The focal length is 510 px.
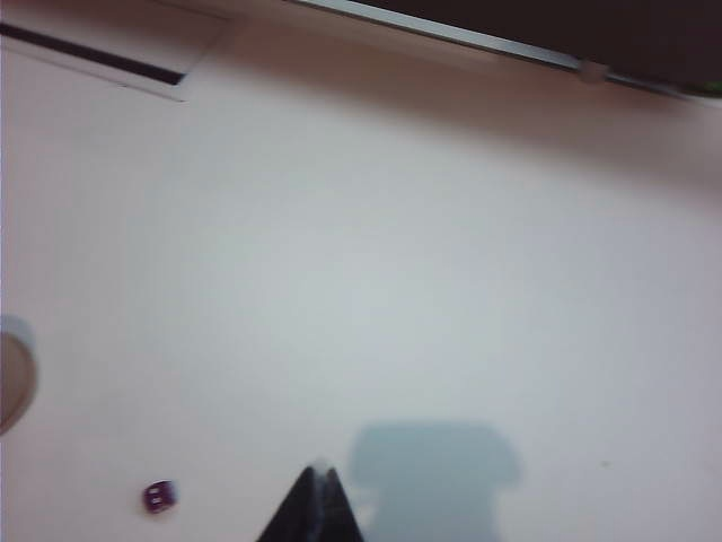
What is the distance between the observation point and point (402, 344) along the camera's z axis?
315 mm

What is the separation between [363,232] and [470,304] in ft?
0.290

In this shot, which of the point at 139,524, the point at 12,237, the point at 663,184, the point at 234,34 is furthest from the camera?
the point at 234,34

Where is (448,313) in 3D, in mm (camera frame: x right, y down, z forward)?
(52, 28, 326)

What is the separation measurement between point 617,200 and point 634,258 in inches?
1.93

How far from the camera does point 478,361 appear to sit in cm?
31.0

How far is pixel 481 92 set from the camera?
1.410ft

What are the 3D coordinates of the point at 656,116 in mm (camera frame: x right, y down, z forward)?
(235, -124, 419)

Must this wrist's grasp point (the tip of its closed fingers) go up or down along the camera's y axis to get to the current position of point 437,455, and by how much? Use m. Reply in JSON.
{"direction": "down", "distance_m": 0.065}

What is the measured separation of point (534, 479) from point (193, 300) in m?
0.226

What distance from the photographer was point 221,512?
266mm

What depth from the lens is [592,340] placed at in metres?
0.318

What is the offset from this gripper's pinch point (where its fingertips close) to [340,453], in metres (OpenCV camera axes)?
(-0.006, 0.064, 0.186)

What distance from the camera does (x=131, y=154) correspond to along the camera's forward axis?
0.387 metres

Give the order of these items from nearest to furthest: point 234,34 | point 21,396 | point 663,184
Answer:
point 21,396 < point 663,184 < point 234,34

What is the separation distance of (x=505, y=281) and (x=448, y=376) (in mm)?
78

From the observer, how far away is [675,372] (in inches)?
12.17

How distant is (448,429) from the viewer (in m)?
0.289

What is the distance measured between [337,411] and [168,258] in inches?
6.05

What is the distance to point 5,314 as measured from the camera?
32.0 cm

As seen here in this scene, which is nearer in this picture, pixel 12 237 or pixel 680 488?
pixel 680 488

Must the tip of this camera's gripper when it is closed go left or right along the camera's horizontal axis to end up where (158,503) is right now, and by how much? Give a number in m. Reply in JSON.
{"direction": "left", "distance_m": 0.096}

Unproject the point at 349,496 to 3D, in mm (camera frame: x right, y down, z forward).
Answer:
(-10, 119, 271)

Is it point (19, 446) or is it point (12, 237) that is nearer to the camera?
point (19, 446)

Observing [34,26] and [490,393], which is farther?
[34,26]

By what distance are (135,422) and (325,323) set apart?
0.393 feet

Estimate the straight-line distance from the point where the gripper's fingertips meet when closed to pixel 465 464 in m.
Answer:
0.206
